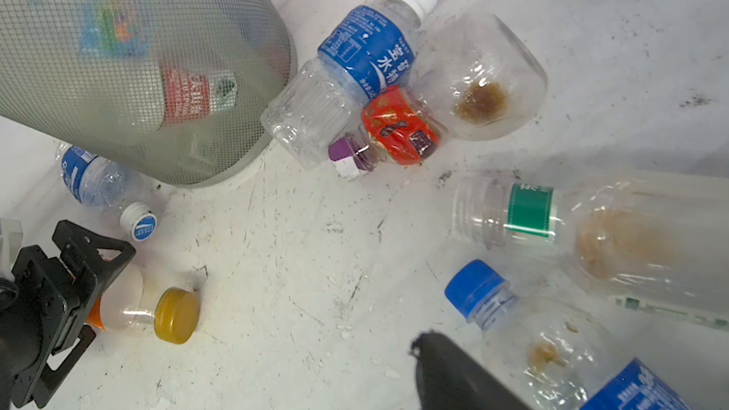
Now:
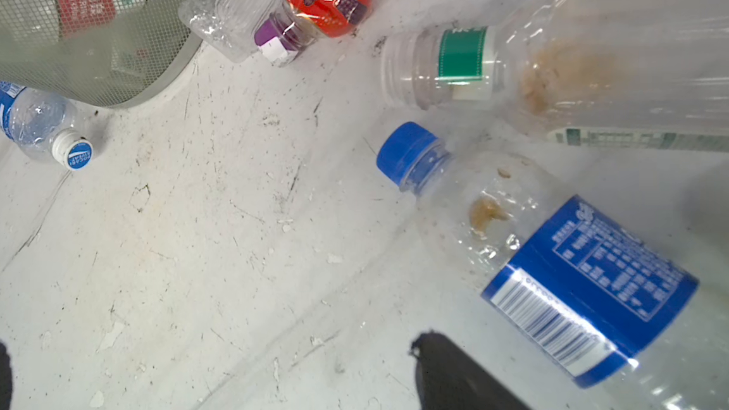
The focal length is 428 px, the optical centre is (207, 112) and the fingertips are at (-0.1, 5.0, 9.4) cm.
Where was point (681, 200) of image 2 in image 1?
out of view
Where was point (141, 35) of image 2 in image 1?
[221, 130]
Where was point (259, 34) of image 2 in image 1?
[333, 149]
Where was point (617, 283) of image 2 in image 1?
out of view
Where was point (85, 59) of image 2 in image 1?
[168, 144]
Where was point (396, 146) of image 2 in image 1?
[466, 281]
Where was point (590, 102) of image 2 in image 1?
[650, 279]
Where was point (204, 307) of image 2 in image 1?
[256, 399]
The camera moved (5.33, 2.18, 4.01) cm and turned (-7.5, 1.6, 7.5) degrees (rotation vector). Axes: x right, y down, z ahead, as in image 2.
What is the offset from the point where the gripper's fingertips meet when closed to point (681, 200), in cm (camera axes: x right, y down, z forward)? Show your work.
In image 1: out of view, so can't triangulate
Estimated depth ≈ 18.4 cm
Right of the camera ≈ 20.4 cm
Down from the camera ≈ 3.6 cm
From the fingertips = (right, down, depth) - fingertips = (20.4, 3.6, 18.4) - (-0.1, 5.0, 9.4) = (20.5, -1.4, 9.0) cm
Is that point where the fingertips would close? no
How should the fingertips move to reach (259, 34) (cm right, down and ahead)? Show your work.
In image 1: (333, 149)
Lens distortion: small
Without the rotation = (333, 149) rotated by (7.5, -1.6, -7.5) degrees = (320, 77)
Disparity in x = 320 - 259 = 61 px
Pixels from centre = 320 - 207 = 113 px
Depth = (focal length · move right - pixels from centre · move ahead) / disparity = (428 · 5.33 - 113 · 4.01) / 61 = (2281.24 - 453.13) / 61 = 1828.11 / 61 = 30.0 cm
Right of the camera ≈ 3.6 cm
Down from the camera ≈ -5.1 cm
From the fingertips = (right, down, depth) - fingertips = (3.6, -5.1, 30.0) - (-0.1, 5.0, 9.4) = (3.7, -10.1, 20.6) cm
Is that point where the fingertips would close? no
